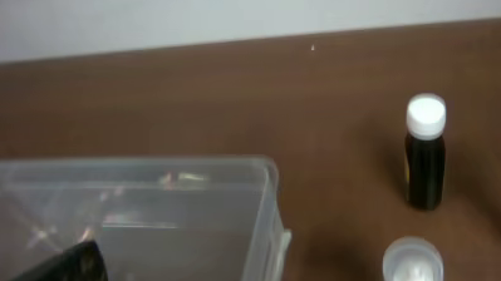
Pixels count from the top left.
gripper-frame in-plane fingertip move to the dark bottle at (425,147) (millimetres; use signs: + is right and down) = (+101, +92)
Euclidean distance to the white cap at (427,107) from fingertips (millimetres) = 255
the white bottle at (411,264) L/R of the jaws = right
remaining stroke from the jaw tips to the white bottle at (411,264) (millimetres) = 82
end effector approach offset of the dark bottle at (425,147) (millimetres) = 221
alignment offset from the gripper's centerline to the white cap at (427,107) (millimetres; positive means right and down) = (+100, +59)
